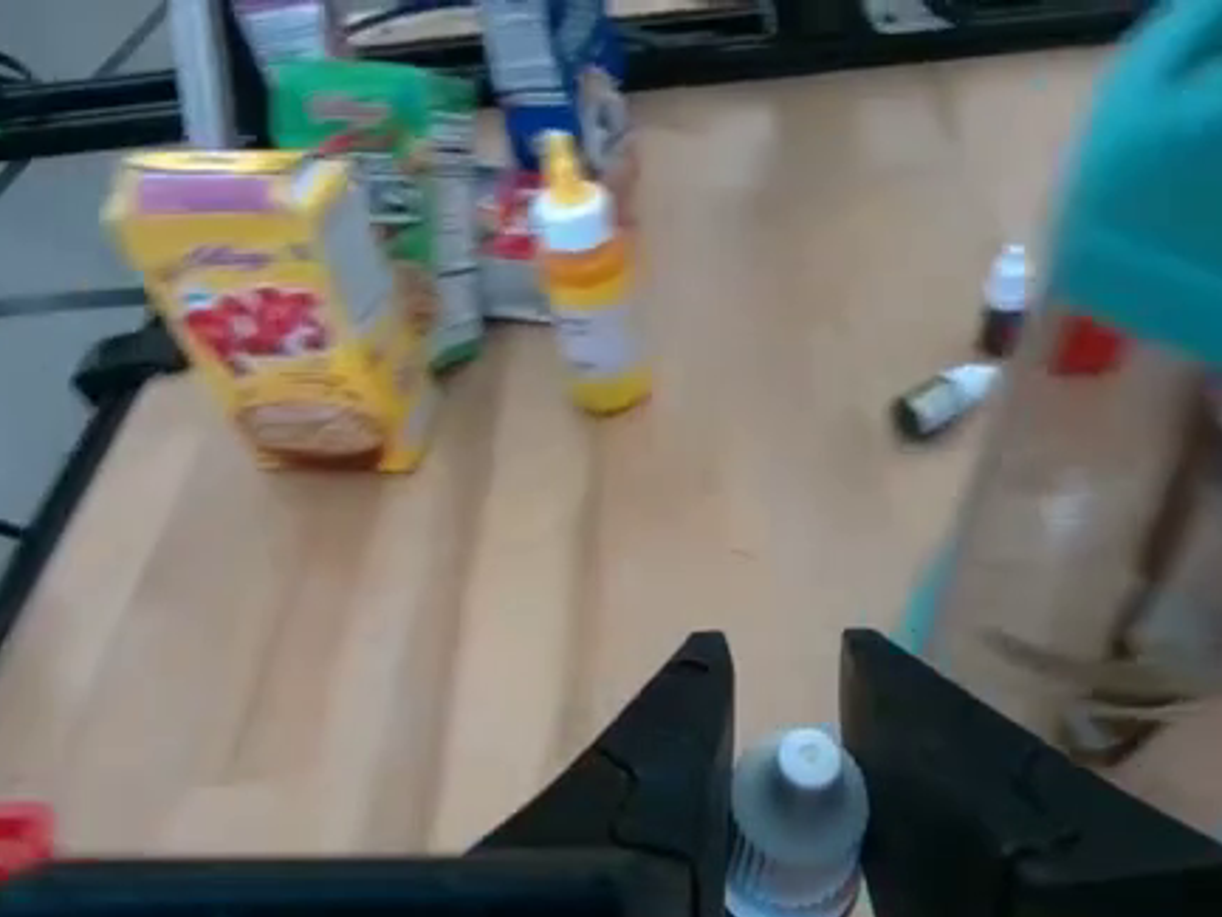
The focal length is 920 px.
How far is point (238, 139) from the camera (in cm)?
56.1
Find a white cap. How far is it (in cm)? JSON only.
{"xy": [1008, 280], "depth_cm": 38.1}
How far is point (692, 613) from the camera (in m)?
0.326
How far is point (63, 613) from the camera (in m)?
0.355
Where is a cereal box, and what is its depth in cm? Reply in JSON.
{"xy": [238, 224], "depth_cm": 30.4}
